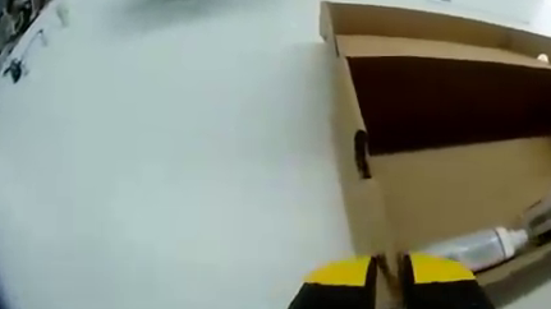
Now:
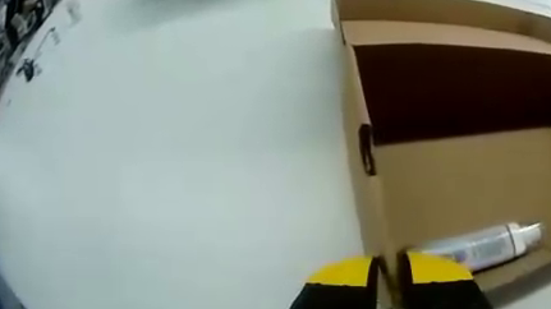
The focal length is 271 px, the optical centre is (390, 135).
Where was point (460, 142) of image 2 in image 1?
[447, 152]
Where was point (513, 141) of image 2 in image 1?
[497, 150]
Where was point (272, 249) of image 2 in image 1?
[266, 257]
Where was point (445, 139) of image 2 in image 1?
[432, 150]
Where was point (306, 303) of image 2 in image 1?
on the gripper
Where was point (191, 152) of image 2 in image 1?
[181, 160]
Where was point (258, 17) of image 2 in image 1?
[248, 29]
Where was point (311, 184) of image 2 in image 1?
[303, 193]
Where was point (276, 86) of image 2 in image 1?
[267, 97]
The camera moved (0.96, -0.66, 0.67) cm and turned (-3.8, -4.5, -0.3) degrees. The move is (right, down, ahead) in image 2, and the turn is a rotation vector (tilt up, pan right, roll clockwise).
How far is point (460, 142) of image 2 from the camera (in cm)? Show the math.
Match in image 1: (447, 152)
Lens distortion: small
Without the rotation = (447, 152) rotated by (3.8, 4.5, 0.3) degrees = (469, 135)
Parallax in x = 469 − 460 = 9 px, too small to triangulate
Depth ≈ 24.6 cm
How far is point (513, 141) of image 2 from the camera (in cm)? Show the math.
Match in image 1: (497, 150)
Lens distortion: too large to triangulate
Depth ≈ 25.8 cm
